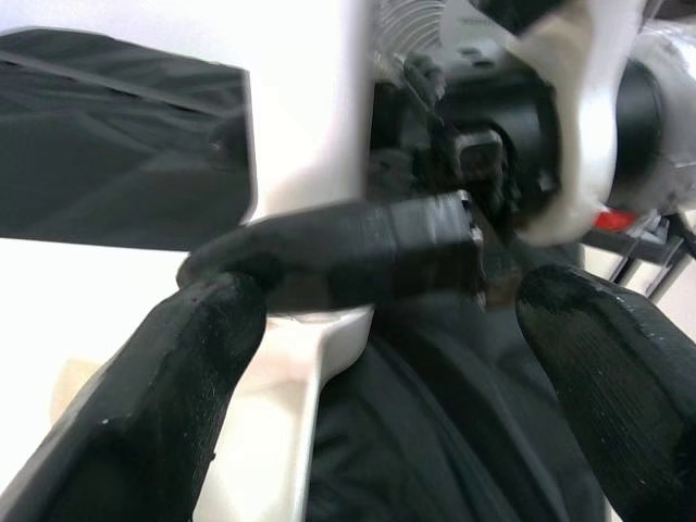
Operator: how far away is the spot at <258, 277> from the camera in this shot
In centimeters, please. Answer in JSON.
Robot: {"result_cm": 9.8}
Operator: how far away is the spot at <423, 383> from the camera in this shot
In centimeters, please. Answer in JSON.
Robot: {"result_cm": 21.2}
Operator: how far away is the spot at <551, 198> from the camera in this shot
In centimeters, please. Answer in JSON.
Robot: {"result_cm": 12.6}
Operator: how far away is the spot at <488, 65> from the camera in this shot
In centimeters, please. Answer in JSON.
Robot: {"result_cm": 12.1}
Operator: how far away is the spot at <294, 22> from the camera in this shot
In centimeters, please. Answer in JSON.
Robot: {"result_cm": 12.2}
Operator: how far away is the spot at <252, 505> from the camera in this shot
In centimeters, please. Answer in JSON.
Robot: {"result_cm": 16.2}
